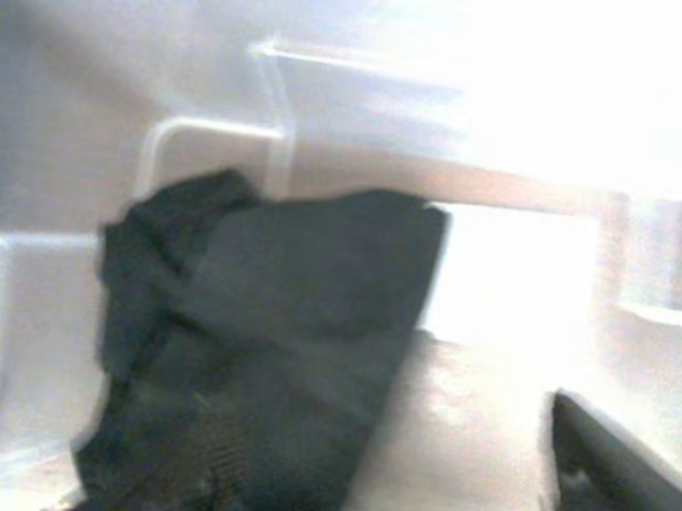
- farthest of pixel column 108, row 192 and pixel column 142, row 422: pixel column 108, row 192
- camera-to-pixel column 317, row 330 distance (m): 0.228
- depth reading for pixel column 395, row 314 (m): 0.237
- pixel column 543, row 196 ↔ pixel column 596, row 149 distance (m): 0.039
